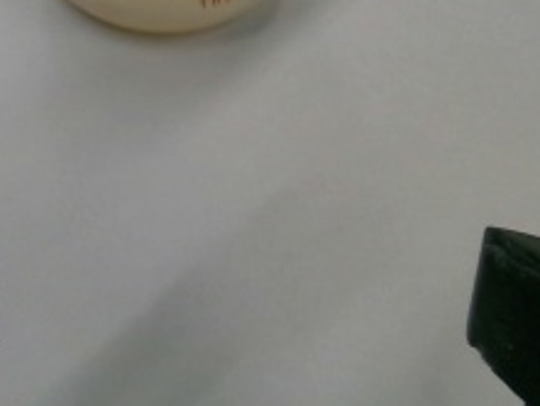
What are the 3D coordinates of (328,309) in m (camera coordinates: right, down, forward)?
(0.016, 0.031, 0.158)

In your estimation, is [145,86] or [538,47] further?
[538,47]

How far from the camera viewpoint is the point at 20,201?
15.6 centimetres

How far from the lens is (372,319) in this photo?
0.160 m

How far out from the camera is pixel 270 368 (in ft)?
0.483

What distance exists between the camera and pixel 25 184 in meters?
0.159

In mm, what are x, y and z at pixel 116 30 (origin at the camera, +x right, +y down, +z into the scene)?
(-58, -66, 196)

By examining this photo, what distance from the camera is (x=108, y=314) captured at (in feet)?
0.477

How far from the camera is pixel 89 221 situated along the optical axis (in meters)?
0.157

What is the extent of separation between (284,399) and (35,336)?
7.1cm

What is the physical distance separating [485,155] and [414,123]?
25mm

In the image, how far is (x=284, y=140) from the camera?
7.25 inches

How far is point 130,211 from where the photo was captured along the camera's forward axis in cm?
16.1

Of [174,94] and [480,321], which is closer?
[480,321]

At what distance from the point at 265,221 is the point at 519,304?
0.090 metres

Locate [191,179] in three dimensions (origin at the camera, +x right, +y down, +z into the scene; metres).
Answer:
(-0.026, -0.008, 0.171)

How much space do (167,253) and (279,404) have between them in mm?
53

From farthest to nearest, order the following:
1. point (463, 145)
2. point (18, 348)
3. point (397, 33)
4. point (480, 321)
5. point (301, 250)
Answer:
1. point (397, 33)
2. point (463, 145)
3. point (301, 250)
4. point (18, 348)
5. point (480, 321)

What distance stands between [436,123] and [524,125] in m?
0.031

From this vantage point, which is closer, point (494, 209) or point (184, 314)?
point (184, 314)

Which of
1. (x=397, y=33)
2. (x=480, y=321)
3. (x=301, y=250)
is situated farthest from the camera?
(x=397, y=33)

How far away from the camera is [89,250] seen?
15.3 centimetres

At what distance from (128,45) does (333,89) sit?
0.077 metres
